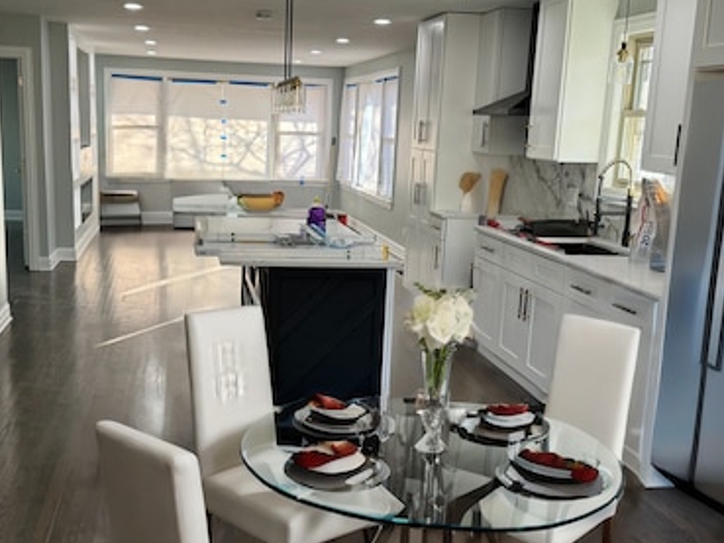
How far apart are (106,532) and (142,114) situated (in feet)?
34.1

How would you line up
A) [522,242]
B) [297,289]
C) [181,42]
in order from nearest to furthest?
[297,289], [522,242], [181,42]

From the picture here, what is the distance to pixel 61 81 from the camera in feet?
28.1

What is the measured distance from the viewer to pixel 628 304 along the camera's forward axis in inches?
159

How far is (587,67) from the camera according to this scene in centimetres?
541

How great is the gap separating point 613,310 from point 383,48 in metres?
6.27

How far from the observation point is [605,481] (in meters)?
2.22

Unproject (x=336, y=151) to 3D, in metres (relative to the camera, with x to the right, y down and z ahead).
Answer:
(-0.40, -1.84, 13.18)

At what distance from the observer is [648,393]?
3.86 meters

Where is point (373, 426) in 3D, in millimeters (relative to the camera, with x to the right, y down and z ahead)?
(35, 467, 2543)

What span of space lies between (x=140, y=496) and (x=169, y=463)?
0.51 ft

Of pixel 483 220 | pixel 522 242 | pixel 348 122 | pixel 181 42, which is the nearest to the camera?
pixel 522 242

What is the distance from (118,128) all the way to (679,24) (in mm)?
10008

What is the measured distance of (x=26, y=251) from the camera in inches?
342

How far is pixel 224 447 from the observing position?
2.79 m

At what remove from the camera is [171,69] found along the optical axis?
1264 centimetres

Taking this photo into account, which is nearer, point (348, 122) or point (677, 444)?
point (677, 444)

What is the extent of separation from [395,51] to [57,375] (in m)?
6.34

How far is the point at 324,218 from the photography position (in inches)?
207

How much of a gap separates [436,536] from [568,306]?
6.14ft

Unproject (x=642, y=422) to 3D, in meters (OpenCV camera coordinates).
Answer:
(1.28, 0.69, 3.90)

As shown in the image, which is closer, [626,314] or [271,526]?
[271,526]

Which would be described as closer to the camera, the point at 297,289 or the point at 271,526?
the point at 271,526
